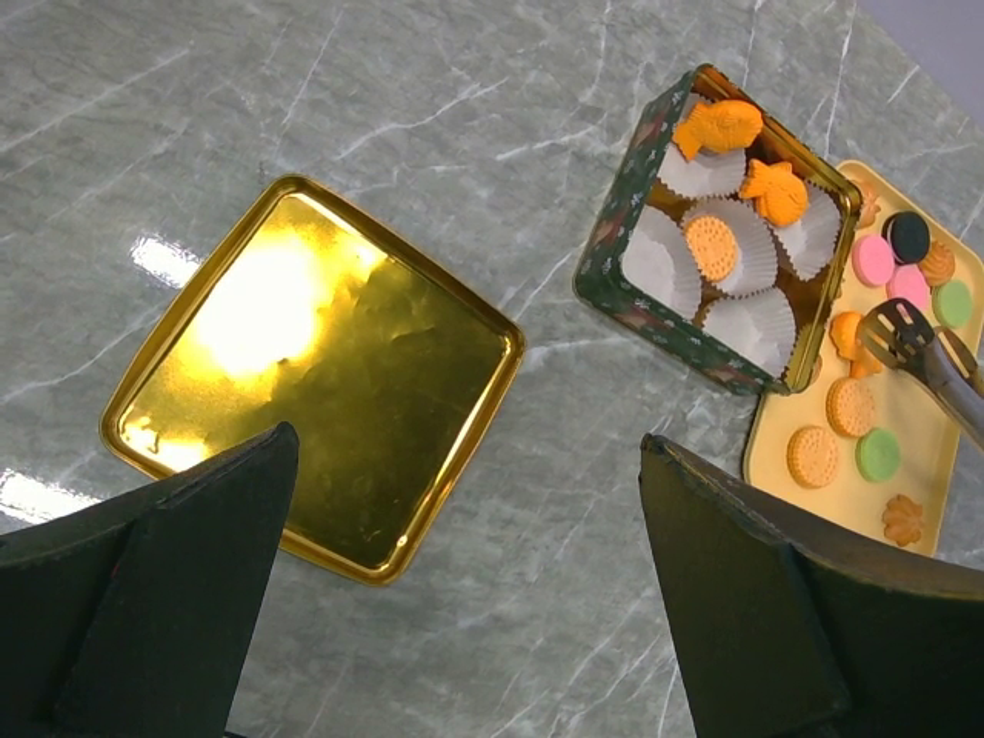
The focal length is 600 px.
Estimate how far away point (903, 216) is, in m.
0.519
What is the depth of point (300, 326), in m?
0.336
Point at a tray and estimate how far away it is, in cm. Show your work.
Position in the image: (315, 322)
Edge pixels: (177, 296), (464, 464)
Apparent size = √((464 - 177)² + (464 - 296)²) = 333 px
Physical size ≈ 18.3 cm
Distance = focal length · physical size / apparent size = 600 · 18.3 / 333 = 33.0 cm
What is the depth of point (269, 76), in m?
0.340
